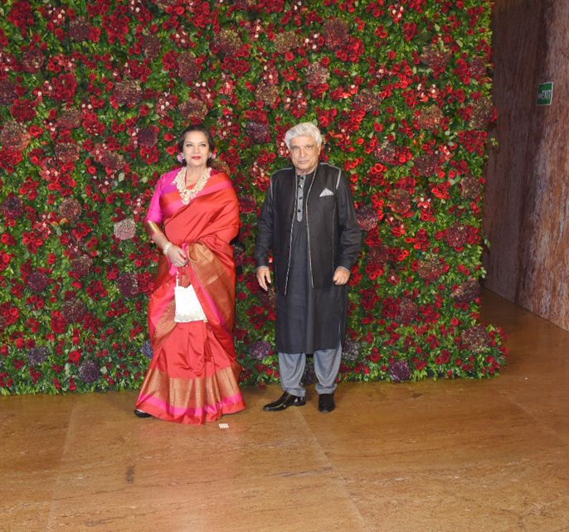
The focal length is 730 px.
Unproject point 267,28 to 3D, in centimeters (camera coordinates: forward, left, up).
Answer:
(425, 10, 139)

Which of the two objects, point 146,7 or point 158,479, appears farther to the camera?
point 146,7

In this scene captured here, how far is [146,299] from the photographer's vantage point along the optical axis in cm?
444

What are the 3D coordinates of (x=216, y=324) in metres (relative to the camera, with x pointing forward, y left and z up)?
(3.99, 0.37, -0.32)

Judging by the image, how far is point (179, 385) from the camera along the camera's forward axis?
13.1 feet

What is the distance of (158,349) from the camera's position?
4.02 metres

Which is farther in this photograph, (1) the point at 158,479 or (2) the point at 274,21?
(2) the point at 274,21

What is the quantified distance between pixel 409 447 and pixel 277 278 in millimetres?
1159

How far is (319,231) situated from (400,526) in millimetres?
1635

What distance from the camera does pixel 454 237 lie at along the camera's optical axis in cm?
453

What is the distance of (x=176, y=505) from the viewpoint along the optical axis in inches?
123

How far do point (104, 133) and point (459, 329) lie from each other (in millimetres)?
2535

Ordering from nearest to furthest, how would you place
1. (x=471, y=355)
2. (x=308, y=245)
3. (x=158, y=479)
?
(x=158, y=479) < (x=308, y=245) < (x=471, y=355)

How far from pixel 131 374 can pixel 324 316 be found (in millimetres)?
1308

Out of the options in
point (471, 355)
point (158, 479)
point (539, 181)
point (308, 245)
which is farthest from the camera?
point (539, 181)

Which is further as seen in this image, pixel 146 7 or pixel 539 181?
pixel 539 181

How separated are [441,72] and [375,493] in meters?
2.53

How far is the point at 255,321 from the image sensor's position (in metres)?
4.54

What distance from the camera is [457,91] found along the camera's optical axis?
440 centimetres

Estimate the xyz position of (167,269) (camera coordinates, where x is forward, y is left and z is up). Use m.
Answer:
(4.05, 0.65, -0.02)

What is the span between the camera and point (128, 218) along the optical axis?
14.1 feet

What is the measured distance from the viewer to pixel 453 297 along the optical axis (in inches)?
183

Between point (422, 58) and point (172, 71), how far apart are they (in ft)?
4.84
